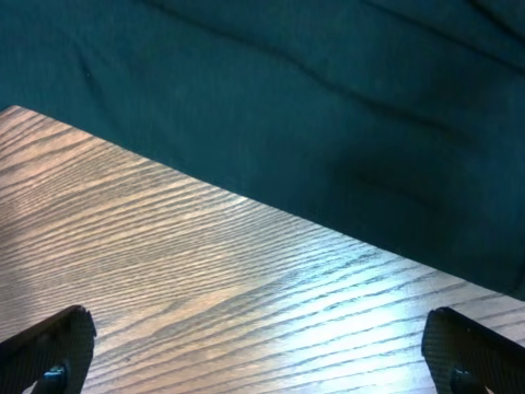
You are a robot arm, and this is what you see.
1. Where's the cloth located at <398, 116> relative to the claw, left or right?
right
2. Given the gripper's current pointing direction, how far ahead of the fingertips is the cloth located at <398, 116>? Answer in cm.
9.6 centimeters
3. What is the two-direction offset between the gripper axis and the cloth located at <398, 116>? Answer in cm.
right by 6.6 centimeters, up by 3.6 centimeters
